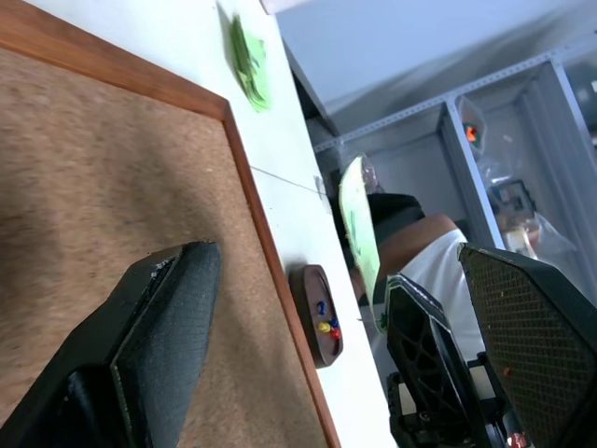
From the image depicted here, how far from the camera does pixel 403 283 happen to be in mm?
163

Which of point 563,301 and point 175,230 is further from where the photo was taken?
point 175,230

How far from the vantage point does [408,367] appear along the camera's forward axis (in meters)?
0.17

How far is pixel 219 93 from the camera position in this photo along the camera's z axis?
293 millimetres

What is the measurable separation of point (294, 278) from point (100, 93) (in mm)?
217

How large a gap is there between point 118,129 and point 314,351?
0.23 m

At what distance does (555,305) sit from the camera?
65mm

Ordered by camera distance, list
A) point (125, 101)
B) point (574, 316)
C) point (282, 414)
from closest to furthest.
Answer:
point (574, 316) < point (125, 101) < point (282, 414)

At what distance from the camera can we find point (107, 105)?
147mm

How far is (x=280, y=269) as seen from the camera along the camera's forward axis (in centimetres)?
27.0

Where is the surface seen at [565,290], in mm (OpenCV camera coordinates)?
(50, 12, 67)

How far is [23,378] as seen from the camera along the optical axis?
0.09 m

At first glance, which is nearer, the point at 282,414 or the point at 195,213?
the point at 195,213

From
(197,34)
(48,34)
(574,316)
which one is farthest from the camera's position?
(197,34)

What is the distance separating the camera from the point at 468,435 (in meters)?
0.17

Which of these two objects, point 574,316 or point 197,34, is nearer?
point 574,316

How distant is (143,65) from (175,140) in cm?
3.8

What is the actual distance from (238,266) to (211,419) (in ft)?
0.28

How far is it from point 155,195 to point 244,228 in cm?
8.7

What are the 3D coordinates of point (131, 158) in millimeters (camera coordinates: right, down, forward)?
(-70, -29, 152)

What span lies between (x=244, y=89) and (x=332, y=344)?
0.26 m

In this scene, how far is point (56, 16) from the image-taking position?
14.2 centimetres

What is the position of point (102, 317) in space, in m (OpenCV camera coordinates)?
(-0.033, 0.015, 0.061)
